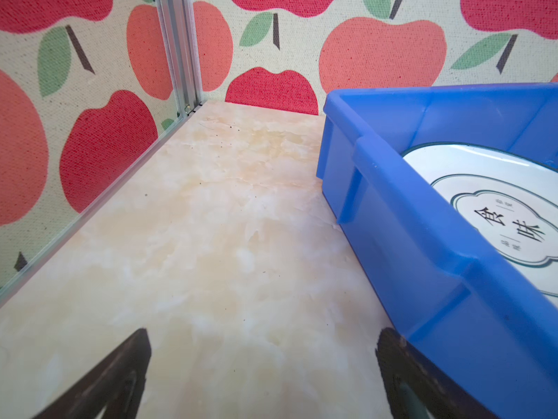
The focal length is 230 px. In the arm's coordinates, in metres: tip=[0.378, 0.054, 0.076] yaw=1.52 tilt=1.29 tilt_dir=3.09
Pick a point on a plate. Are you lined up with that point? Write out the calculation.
Plate: at (533, 211)
Where the gripper would land if lowered vertically: (260, 385)
Offset right in the image ~ 0.233 m
Offset up in the image ~ 0.106 m
Image right, in the arm's axes = (cos(yaw), sin(yaw)) = (cos(1.52), sin(1.52)) = (0.051, 0.999)
Image up, in the arm's axes = (-sin(yaw), cos(yaw)) = (-0.999, 0.051)
Move = offset right * image right + offset up * image up = 0.233 * (0.051, 0.999) + 0.106 * (-0.999, 0.051) = (-0.094, 0.238) m
New position = tip + move = (0.378, 0.054) + (-0.094, 0.238) = (0.284, 0.292) m
Length of the move = sqrt((-0.094)**2 + 0.238**2) = 0.256 m
Lined up (within 0.02 m)? 0.256 >= 0.02, so no
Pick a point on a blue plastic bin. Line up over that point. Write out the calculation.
Blue plastic bin: at (461, 303)
Where the gripper would land if lowered vertically: (260, 385)
Offset right in the image ~ 0.089 m
Offset up in the image ~ 0.014 m
Image right, in the arm's axes = (cos(yaw), sin(yaw)) = (cos(1.52), sin(1.52)) = (0.051, 0.999)
Image up, in the arm's axes = (-sin(yaw), cos(yaw)) = (-0.999, 0.051)
Move = offset right * image right + offset up * image up = 0.089 * (0.051, 0.999) + 0.014 * (-0.999, 0.051) = (-0.009, 0.090) m
New position = tip + move = (0.378, 0.054) + (-0.009, 0.090) = (0.369, 0.144) m
Length of the move = sqrt((-0.009)**2 + 0.090**2) = 0.090 m
Lined up before the move (within 0.02 m)? 0.090 >= 0.02, so no
